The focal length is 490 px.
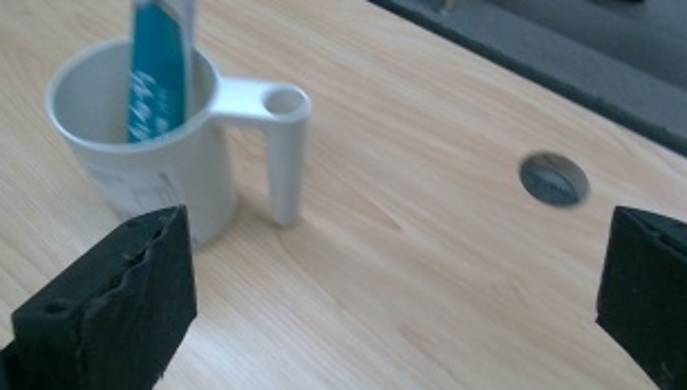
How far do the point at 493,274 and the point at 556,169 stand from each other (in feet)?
0.363

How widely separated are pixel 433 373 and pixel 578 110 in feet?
0.799

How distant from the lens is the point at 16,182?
0.309 metres

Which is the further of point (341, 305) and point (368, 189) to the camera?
point (368, 189)

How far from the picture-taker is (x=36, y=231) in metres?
0.291

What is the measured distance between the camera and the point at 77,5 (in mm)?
413

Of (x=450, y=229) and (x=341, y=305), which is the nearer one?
(x=341, y=305)

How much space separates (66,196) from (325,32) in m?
0.236

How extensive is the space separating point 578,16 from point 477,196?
1.435m

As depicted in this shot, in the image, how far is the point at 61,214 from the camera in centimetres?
29.7

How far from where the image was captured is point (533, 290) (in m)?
0.283

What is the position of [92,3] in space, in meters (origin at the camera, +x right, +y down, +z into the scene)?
(-0.212, -0.162, 0.416)

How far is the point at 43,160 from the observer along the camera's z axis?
31.9 centimetres

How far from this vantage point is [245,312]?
0.263 metres

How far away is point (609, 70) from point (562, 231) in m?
1.253

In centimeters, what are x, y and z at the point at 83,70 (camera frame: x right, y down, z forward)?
(-12.5, -6.0, 23.6)

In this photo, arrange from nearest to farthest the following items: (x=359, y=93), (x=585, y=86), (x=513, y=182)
(x=513, y=182)
(x=359, y=93)
(x=585, y=86)

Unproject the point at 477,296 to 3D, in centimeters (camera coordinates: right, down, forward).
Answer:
(7.8, 5.9, 27.8)

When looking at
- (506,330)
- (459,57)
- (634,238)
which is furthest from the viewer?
(459,57)

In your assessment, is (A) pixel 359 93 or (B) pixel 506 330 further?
(A) pixel 359 93

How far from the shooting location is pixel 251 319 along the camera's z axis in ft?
0.859

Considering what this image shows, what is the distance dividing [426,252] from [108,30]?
1.019 feet

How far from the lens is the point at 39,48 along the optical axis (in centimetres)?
37.8
